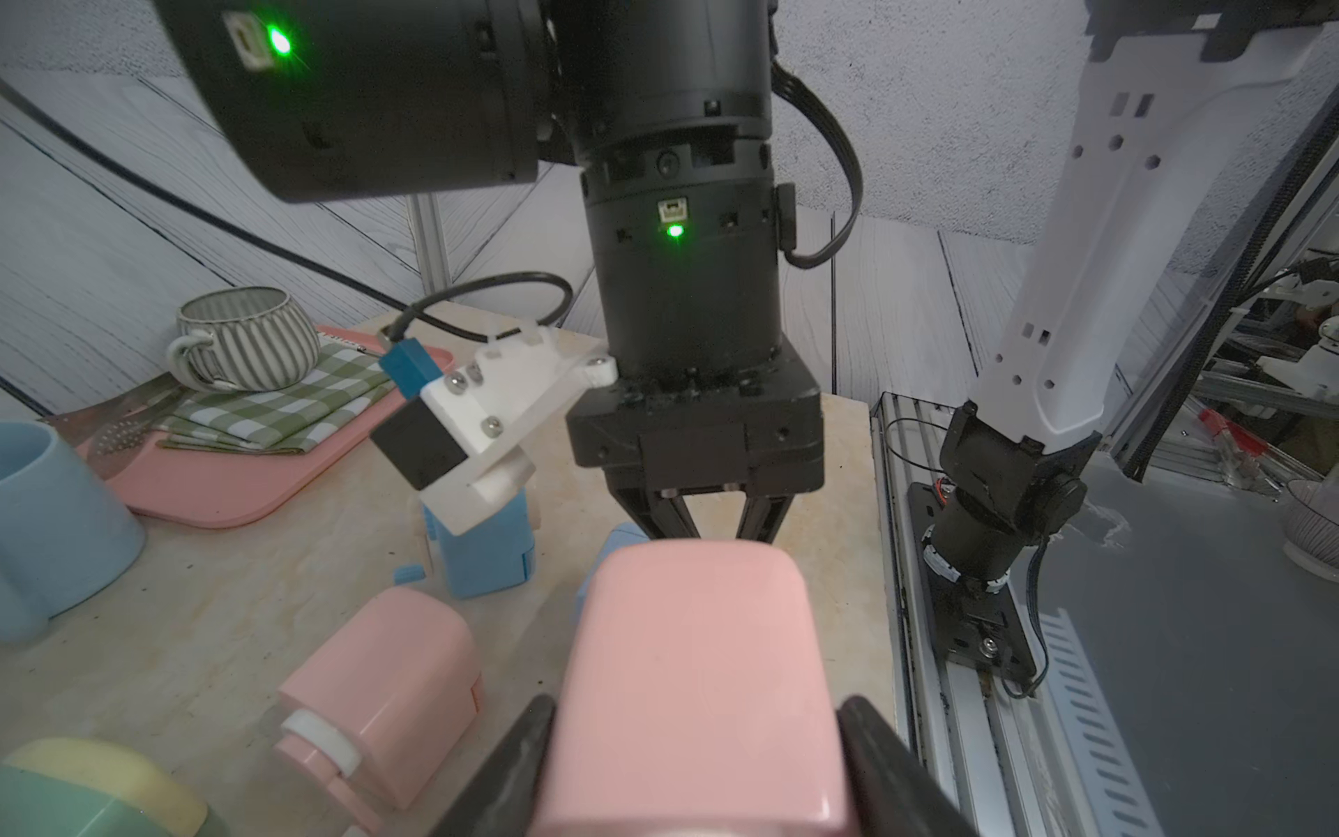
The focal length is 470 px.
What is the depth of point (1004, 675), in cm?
32.7
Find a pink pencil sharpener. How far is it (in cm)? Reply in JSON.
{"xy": [383, 695], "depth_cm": 19.6}
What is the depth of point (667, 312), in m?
0.123
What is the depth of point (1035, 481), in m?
0.317
